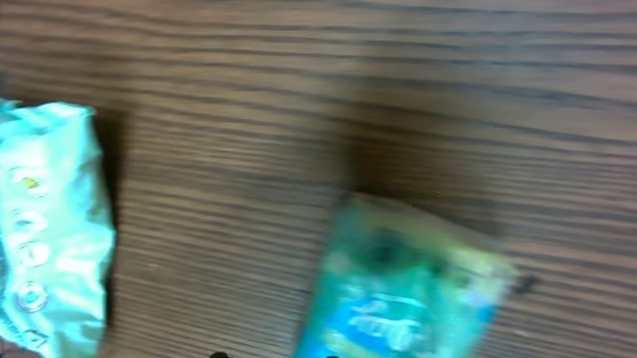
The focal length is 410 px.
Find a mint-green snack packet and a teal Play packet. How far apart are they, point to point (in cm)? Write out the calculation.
Mint-green snack packet: pixel (17, 156), depth ≈ 13.2 cm
Teal Play packet: pixel (415, 276), depth ≈ 11.6 cm
Gap in the image plane ≈ 12.9 cm
Depth gap = 13.2 − 11.6 = 1.6 cm
Total distance = √(gap in the image plane² + depth gap²) = √(12.9² + 1.6²) = 13.0 cm
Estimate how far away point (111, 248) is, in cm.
17.3
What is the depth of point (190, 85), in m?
0.149
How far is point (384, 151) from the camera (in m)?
0.136
